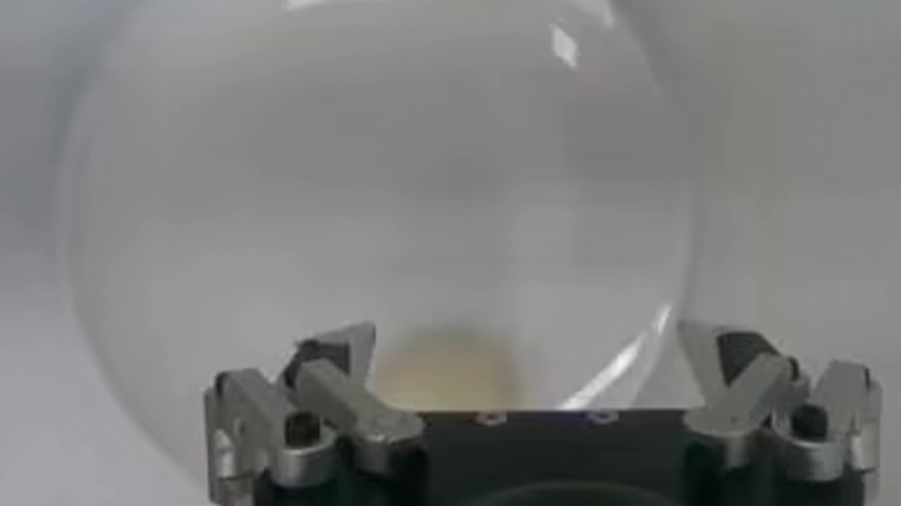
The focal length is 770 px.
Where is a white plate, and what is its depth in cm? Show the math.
Position in the image: (376, 145)
Edges: (60, 218), (676, 119)
Span in pixels = √((676 − 60)² + (218 − 119)²) = 624 px
Physical span ≈ 31.8 cm
Depth = focal length × physical span ÷ span in pixels = 770 × 31.8 ÷ 624 = 39.2 cm
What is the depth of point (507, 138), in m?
0.42
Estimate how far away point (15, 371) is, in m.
0.36
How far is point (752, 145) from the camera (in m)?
0.46
